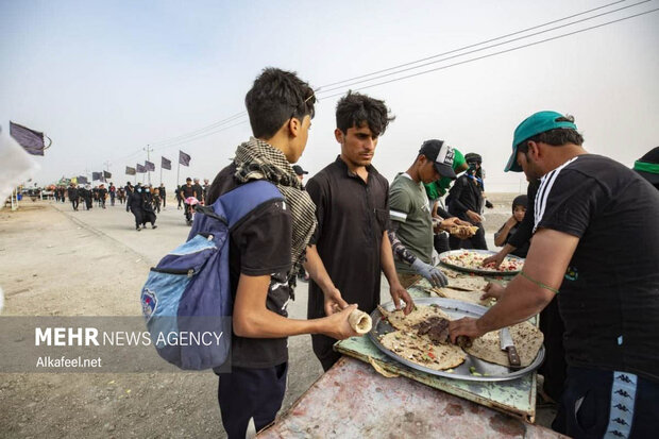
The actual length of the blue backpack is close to 449 mm.
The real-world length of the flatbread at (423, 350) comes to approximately 253 mm.
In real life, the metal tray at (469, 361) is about 535 mm long.
